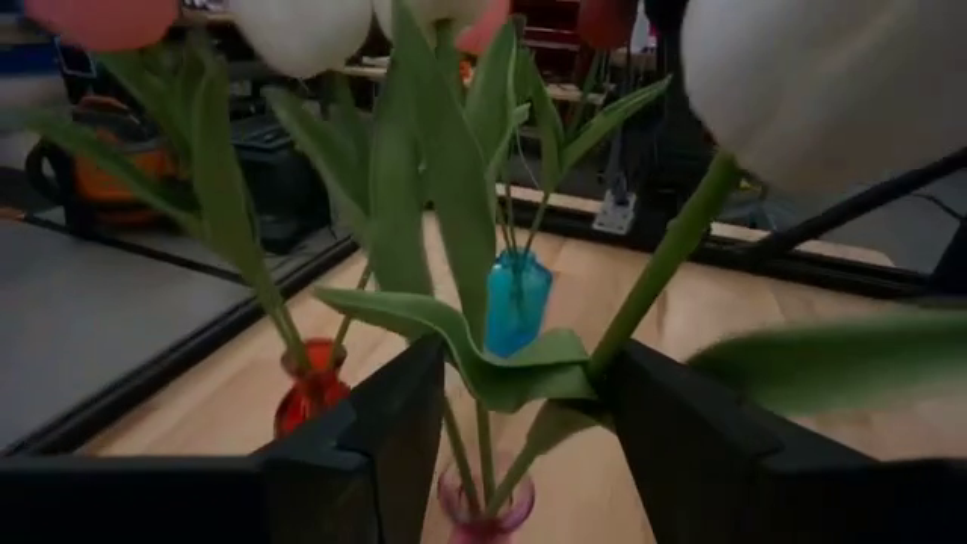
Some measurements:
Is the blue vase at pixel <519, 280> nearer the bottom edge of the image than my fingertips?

no

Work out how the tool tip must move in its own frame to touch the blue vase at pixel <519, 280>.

2 centimeters right, 10 centimeters down and 33 centimeters forward

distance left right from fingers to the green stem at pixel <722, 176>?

3 centimeters right

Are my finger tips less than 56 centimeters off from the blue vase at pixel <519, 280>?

yes

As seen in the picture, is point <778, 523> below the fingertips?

yes

